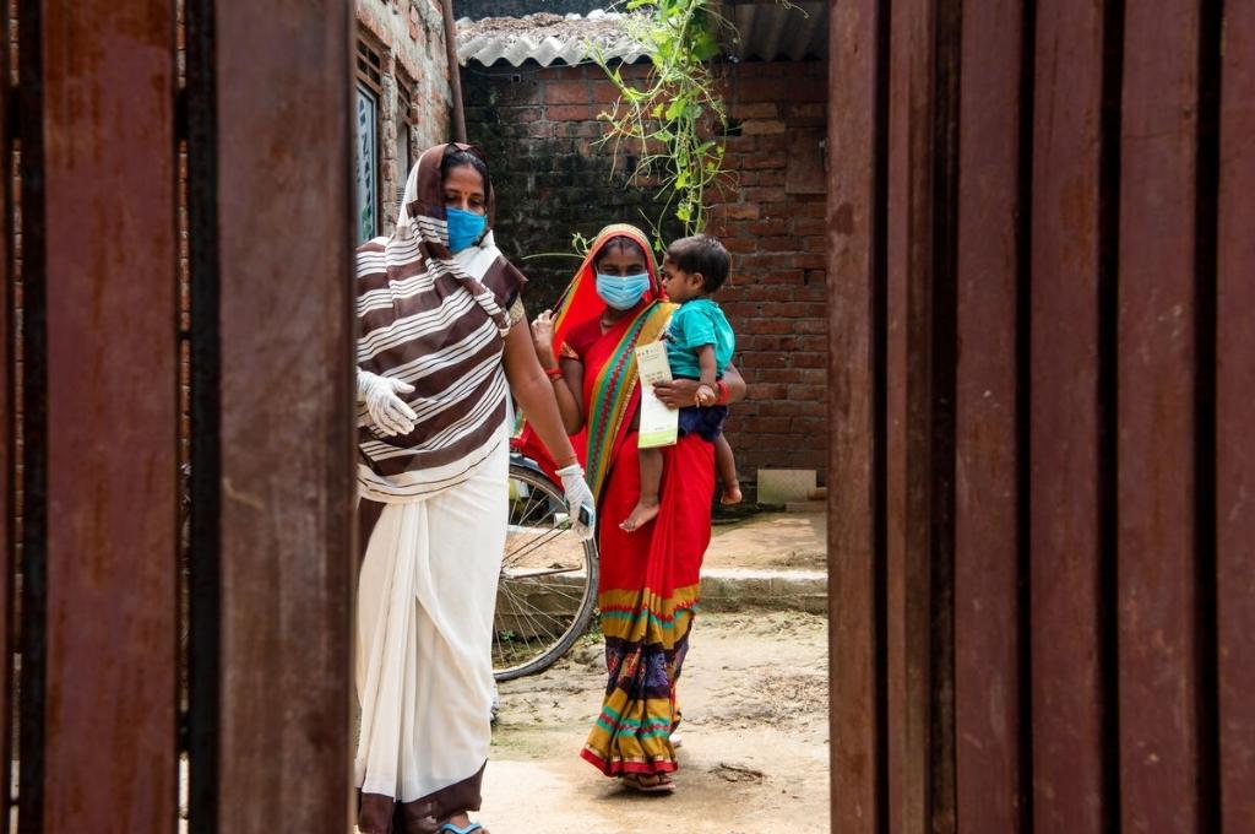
Find the depth of the brown and white striped shawl. In metres, please. -> 4.57m
